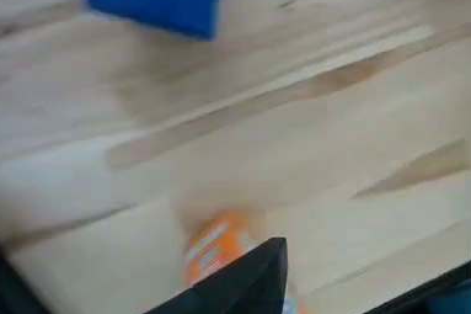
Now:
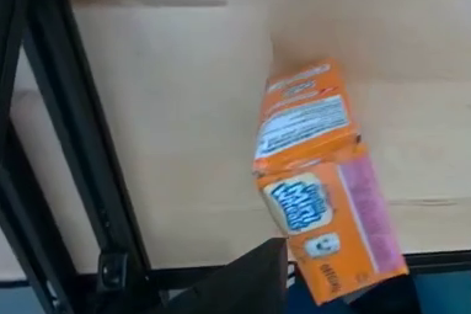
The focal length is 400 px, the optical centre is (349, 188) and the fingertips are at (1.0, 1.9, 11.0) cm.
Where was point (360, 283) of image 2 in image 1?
out of view
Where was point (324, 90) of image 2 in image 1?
[225, 255]
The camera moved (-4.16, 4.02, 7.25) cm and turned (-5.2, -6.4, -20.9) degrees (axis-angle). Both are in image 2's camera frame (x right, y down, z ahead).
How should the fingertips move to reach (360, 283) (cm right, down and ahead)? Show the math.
Same point in image 1: out of view, so can't triangulate
Depth ≈ 16.8 cm
Right of the camera = (x - centre x) · depth / focal length = (360 - 349) · 16.8 / 400 = 0.5 cm
Down from the camera = (y - centre y) · depth / focal length = (283 - 188) · 16.8 / 400 = 4.0 cm
Offset = (right, down, depth) - fingertips = (0.5, 4.0, 16.8) - (1.0, 1.9, 11.0) = (-0.5, 2.1, 5.8) cm
Between the fingers? no
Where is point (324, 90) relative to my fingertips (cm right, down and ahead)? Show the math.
Same point in image 1: (225, 255)
Lens distortion: small
Without the rotation = (225, 255) rotated by (5.2, 6.4, 20.9) degrees = (264, 179)
Disparity in y = 179 - 90 = 89 px
Pixels from centre = 179 - 188 = -9 px
Depth = (focal length · move down - pixels from centre · move ahead) / disparity = (400 · 4.02 - (-9) · 7.25) / 89 = (1608 - (-65.25)) / 89 = 1673.25 / 89 = 18.8 cm
Right of the camera = (x - centre x) · depth / focal length = (324 - 349) · 18.8 / 400 = -1.2 cm
Down from the camera = (y - centre y) · depth / focal length = (90 - 188) · 18.8 / 400 = -4.6 cm
Offset = (right, down, depth) - fingertips = (-1.2, -4.6, 18.8) - (1.0, 1.9, 11.0) = (-2.2, -6.5, 7.8) cm
Between the fingers? no
